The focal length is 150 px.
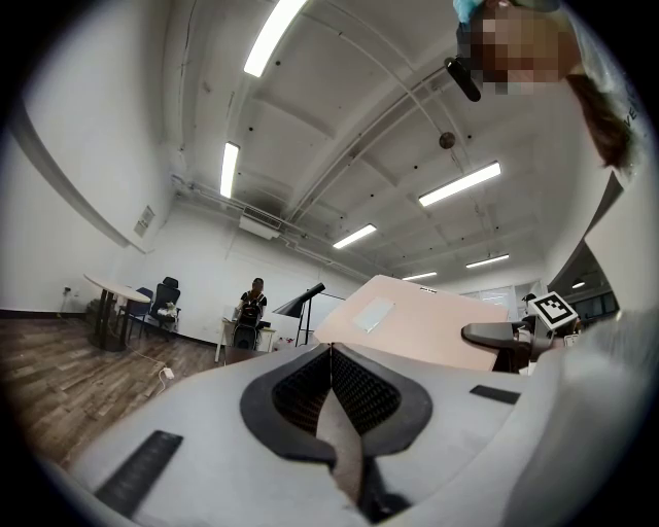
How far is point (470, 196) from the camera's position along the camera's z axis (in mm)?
2505

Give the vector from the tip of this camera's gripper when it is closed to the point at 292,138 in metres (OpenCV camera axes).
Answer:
(-0.604, -2.046, 1.950)

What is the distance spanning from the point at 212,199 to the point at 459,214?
5856 mm

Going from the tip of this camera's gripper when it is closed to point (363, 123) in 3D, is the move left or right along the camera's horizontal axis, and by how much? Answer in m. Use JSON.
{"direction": "right", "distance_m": 0.439}

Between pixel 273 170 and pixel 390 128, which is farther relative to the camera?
pixel 273 170

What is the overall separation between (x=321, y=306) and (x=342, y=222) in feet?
7.530

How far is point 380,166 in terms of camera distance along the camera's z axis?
97.29 inches

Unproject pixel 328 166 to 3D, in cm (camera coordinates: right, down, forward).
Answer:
(-2.2, -163.6, 237.9)

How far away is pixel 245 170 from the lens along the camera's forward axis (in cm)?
264.4

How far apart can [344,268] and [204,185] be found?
4.076m

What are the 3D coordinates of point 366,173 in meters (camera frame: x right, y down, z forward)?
(0.675, -1.696, 2.667)

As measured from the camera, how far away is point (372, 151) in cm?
224.5

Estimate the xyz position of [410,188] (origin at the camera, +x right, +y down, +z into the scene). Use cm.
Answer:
(162.6, -151.0, 278.9)

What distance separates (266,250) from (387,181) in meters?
3.300

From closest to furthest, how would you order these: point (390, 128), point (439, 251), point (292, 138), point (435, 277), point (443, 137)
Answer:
point (443, 137)
point (390, 128)
point (292, 138)
point (439, 251)
point (435, 277)

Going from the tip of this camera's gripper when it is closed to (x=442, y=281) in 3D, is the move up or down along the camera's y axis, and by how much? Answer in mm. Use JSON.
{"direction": "down", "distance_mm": 662}

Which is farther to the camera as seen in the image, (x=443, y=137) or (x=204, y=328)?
(x=204, y=328)

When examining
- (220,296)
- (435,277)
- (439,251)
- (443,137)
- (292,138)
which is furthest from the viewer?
(435,277)

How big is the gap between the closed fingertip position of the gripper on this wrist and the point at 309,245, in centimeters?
446.7

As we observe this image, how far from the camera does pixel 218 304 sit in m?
3.029

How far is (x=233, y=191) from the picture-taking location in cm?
321.2

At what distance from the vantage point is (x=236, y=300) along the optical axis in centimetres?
326.7

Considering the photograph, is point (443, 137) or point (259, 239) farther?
point (259, 239)

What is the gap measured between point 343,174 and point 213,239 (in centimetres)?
332.9

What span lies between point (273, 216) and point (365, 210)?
2.144m

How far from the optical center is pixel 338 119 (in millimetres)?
1766

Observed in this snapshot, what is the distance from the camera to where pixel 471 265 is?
3.577 meters
